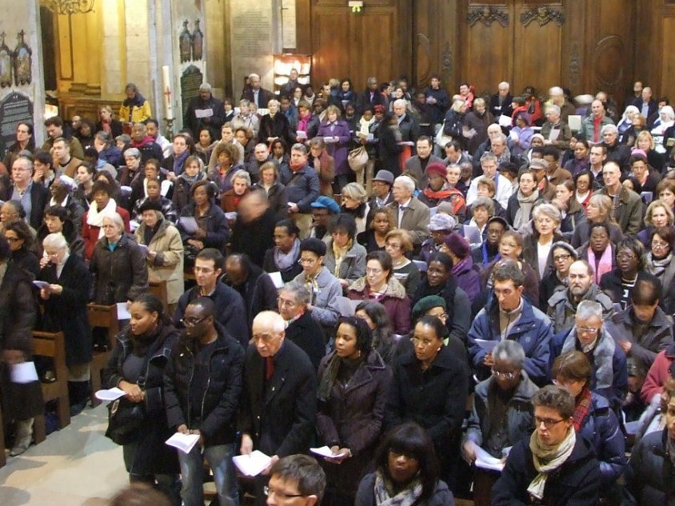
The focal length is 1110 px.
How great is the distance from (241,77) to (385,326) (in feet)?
54.0

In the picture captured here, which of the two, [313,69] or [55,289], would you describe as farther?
[313,69]

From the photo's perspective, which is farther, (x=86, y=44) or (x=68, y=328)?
(x=86, y=44)

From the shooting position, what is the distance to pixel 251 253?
1027cm

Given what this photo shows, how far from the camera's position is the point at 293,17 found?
22.6 m

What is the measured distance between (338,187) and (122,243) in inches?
264

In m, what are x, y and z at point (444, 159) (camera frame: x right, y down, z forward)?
(1.35, -1.18, 13.92)

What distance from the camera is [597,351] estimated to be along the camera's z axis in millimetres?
6621

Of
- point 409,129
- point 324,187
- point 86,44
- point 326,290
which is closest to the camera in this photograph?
point 326,290

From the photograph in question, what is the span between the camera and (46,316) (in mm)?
8931

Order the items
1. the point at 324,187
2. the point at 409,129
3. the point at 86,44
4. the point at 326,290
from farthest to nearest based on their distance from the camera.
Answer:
the point at 86,44 > the point at 409,129 > the point at 324,187 > the point at 326,290

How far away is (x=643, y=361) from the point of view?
7.13 meters

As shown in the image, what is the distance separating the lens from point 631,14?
812 inches

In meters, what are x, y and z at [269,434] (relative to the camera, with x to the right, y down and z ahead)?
(-0.39, 1.06, 6.55)

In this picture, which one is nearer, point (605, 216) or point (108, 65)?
point (605, 216)

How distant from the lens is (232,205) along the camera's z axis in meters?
11.1

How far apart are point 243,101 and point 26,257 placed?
9.69 m

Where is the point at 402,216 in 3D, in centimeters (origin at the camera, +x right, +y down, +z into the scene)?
(60, -34, 1012)

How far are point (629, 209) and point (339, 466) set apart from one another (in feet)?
16.3

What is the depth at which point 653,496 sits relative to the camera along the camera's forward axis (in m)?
5.27

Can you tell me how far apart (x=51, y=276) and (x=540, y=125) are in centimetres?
1136

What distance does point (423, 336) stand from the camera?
20.4 ft

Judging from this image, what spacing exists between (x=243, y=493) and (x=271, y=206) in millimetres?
3684
